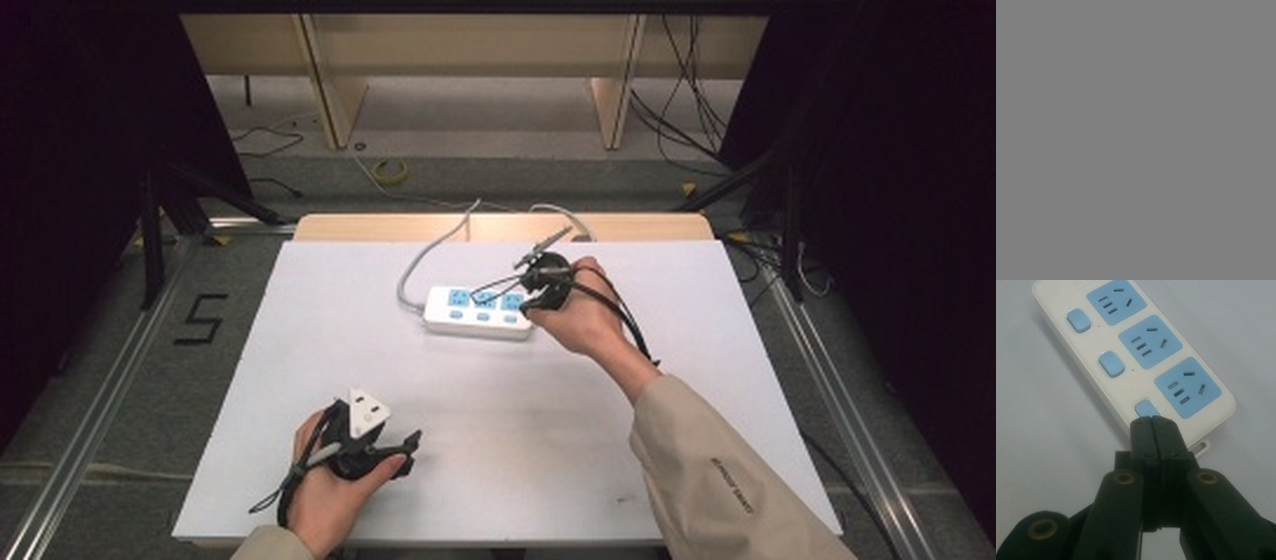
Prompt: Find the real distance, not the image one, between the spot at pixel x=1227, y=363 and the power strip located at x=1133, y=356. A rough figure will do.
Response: approximately 86 mm

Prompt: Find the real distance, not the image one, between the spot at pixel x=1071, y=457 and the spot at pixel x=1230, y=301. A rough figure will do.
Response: approximately 194 mm

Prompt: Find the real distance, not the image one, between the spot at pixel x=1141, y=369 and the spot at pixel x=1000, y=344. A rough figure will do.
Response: approximately 122 mm

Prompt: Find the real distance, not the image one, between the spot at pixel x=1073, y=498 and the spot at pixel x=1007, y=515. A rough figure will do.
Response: approximately 45 mm

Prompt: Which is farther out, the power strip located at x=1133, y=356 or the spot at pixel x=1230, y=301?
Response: the spot at pixel x=1230, y=301

